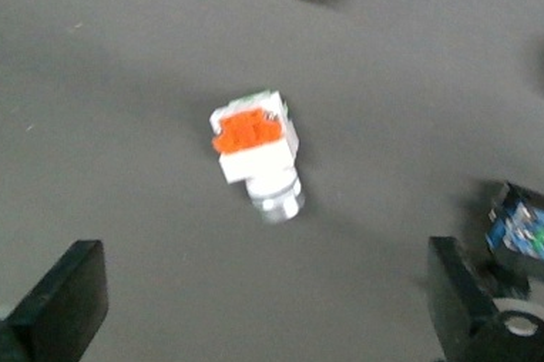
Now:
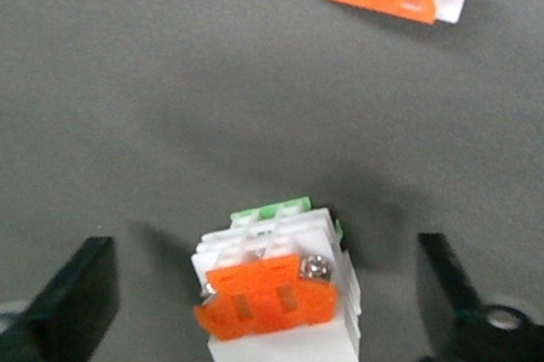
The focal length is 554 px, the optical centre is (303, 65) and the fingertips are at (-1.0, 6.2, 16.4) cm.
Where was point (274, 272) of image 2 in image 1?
[250, 117]
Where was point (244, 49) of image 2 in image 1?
[234, 12]
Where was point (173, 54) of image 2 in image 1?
[198, 17]
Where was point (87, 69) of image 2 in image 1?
[153, 25]
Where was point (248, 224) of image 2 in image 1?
[238, 102]
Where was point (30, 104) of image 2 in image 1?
[122, 46]
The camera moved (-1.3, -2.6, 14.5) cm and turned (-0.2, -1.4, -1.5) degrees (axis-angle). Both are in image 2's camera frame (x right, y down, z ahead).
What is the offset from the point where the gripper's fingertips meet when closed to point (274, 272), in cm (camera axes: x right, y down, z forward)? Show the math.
In image 1: (250, 117)
Lens distortion: small
Without the rotation = (250, 117) rotated by (0.2, 1.4, 1.5) degrees = (262, 114)
Parallax in y = 114 - 272 = -158 px
Pixels from centre = 114 - 65 = 49 px
Depth = (focal length × move down - pixels from centre × move ahead) / parallax = (554 × (-2.6) - 49 × 14.5) / (-158) = (-1440.4 - 710.5) / (-158) = -2150.9 / (-158) = 13.6 cm
Right of the camera = (x - centre x) × depth / focal length = (274 - 303) × 13.6 / 554 = -0.7 cm
Down from the camera = (y - centre y) × depth / focal length = (272 - 65) × 13.6 / 554 = 5.1 cm
Offset = (right, down, depth) - fingertips = (-0.7, 5.1, 13.6) - (-1.0, 6.2, 16.4) = (0.3, -1.1, -2.8) cm
Between the fingers? maybe
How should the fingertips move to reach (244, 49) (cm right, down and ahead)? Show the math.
In image 1: (234, 12)
Lens distortion: small
Without the rotation = (234, 12) rotated by (0.2, 1.4, 1.5) degrees = (249, 9)
Parallax in y = 9 - 49 = -40 px
Pixels from centre = 9 - 65 = -56 px
Depth = (focal length × move down - pixels from centre × move ahead) / parallax = (554 × (-2.6) - (-56) × 14.5) / (-40) = (-1440.4 - (-812)) / (-40) = -628.4 / (-40) = 15.7 cm
Right of the camera = (x - centre x) × depth / focal length = (244 - 303) × 15.7 / 554 = -1.7 cm
Down from the camera = (y - centre y) × depth / focal length = (49 - 65) × 15.7 / 554 = -0.5 cm
Offset = (right, down, depth) - fingertips = (-1.7, -0.5, 15.7) - (-1.0, 6.2, 16.4) = (-0.7, -6.7, -0.7) cm
Between the fingers? no
